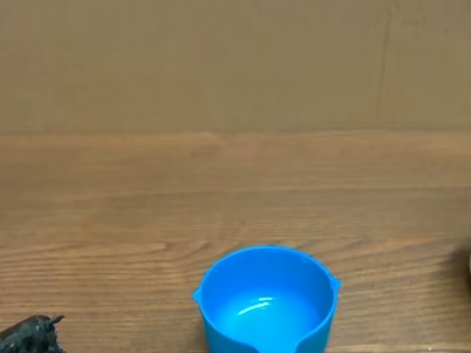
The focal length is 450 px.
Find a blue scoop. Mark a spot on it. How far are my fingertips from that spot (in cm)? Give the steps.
Where the fingertips would meet: at (275, 341), depth ~ 9.5 cm
Blue scoop: at (267, 294), depth ~ 33.1 cm
Ahead = object depth - fingertip depth = 33.1 - 9.5 = 23.6 cm
Right of the fingertips ~ -0.8 cm
Down from the fingertips ~ 4.9 cm
Total distance = sqrt(ahead**2 + right**2 + down**2) = sqrt(23.6**2 + (-0.8)**2 + 4.9**2) = 24.1 cm
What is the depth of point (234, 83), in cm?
58.8
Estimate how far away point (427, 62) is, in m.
0.586
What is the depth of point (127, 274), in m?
0.365
